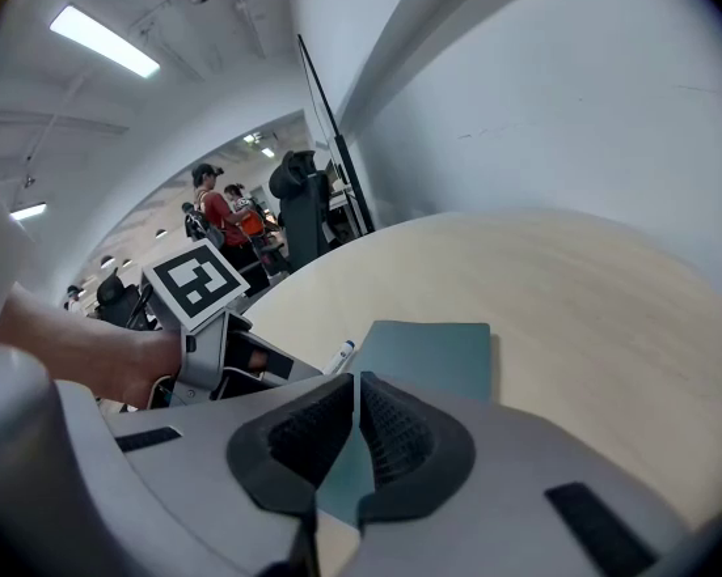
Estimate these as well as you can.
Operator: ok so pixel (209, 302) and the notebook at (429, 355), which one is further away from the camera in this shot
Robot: notebook at (429, 355)
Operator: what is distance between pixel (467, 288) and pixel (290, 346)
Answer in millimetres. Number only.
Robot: 307
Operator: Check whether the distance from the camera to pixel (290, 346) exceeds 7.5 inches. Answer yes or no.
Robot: yes
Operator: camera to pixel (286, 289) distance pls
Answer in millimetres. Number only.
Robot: 545
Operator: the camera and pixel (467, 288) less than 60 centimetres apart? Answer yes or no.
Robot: yes
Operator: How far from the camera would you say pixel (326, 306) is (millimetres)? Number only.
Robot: 391
